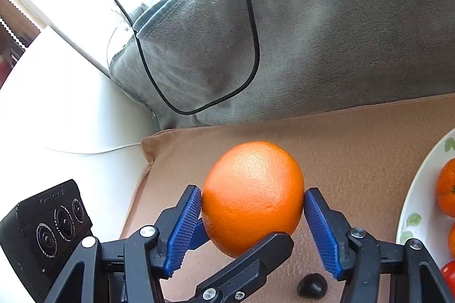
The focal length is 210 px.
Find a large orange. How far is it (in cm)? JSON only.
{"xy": [253, 194], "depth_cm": 10.2}
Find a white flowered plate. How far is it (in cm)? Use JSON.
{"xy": [420, 194], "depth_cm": 10.9}
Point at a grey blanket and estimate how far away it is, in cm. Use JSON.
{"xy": [351, 23], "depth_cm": 11.1}
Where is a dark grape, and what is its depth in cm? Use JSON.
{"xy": [312, 285], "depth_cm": 12.8}
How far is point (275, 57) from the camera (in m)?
0.169
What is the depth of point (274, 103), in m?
0.208
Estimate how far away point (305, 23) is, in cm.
13.0
